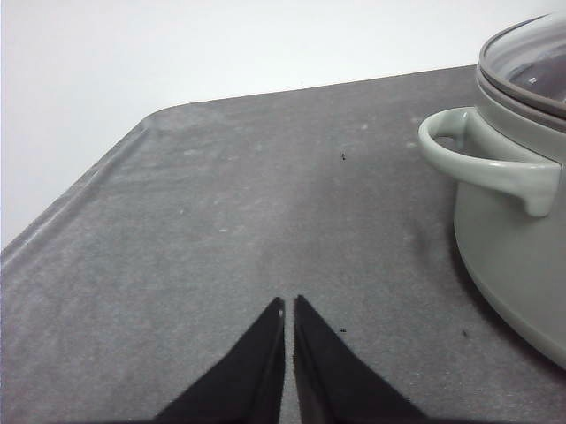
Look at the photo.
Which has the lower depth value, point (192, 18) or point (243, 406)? Point (243, 406)
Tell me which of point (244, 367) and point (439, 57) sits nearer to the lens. Point (244, 367)
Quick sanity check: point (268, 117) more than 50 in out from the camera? Nope
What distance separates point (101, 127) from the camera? Around 31.0 in
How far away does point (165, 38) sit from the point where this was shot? Around 27.1 in
